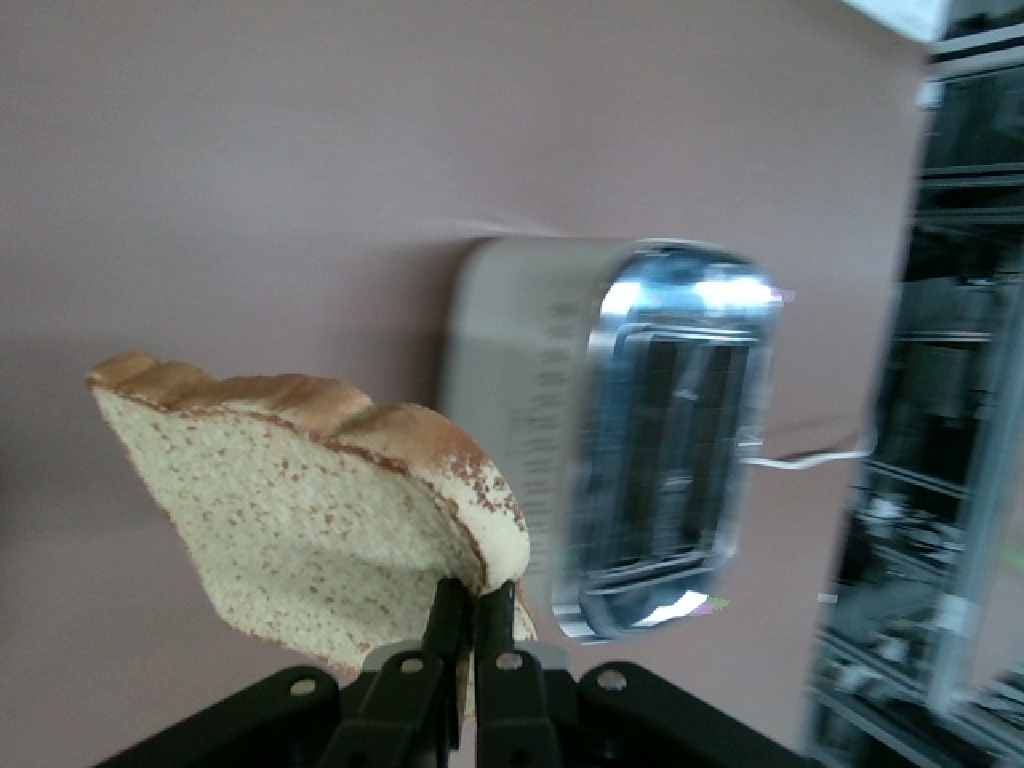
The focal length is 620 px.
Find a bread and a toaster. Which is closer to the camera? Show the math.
Bread: pixel (322, 508), depth: about 15.7 cm
Toaster: pixel (605, 367), depth: about 33.0 cm
Compare the depths: 15.7 < 33.0
Closer to the camera: bread
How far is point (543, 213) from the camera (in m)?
0.500
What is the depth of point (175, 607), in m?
0.406
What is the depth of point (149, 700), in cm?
41.0
